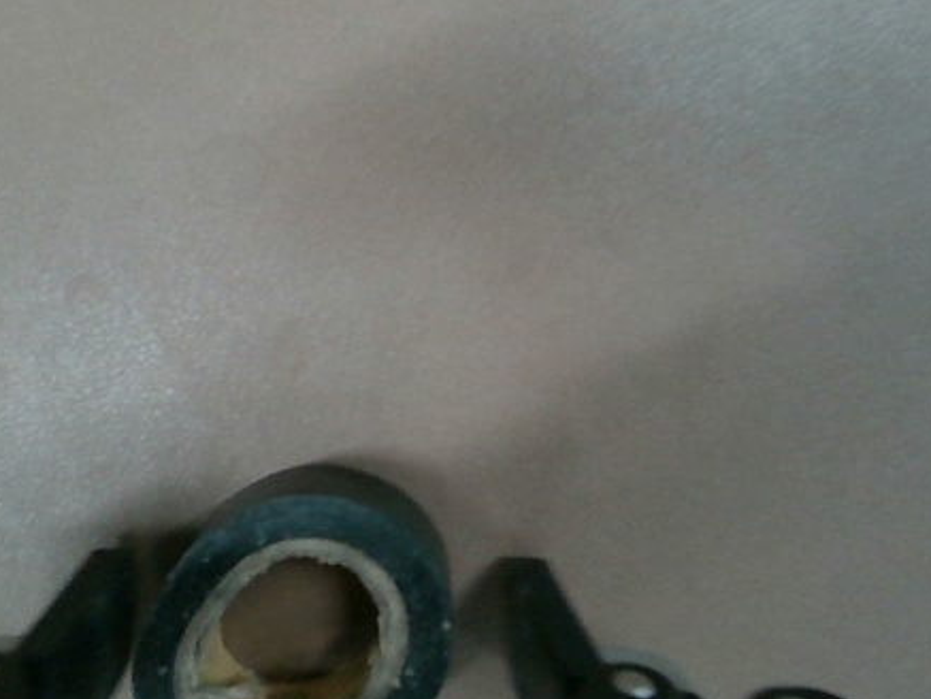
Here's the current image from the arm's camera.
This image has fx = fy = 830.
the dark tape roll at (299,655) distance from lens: 146 mm
